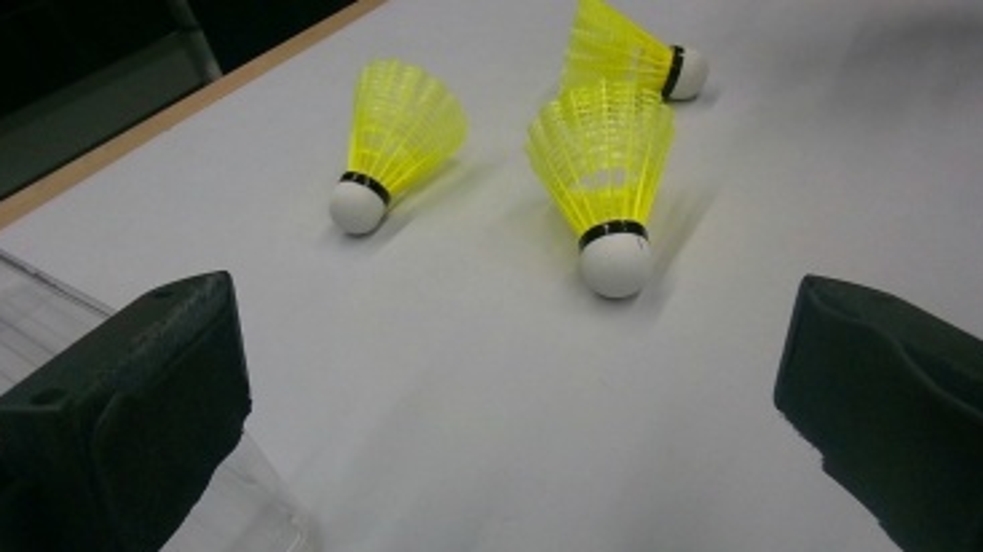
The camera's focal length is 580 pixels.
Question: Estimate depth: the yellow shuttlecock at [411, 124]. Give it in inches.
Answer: 11.2

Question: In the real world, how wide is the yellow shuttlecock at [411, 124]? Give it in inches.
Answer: 1.9

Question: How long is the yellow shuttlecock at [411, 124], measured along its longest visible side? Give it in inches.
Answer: 2.7

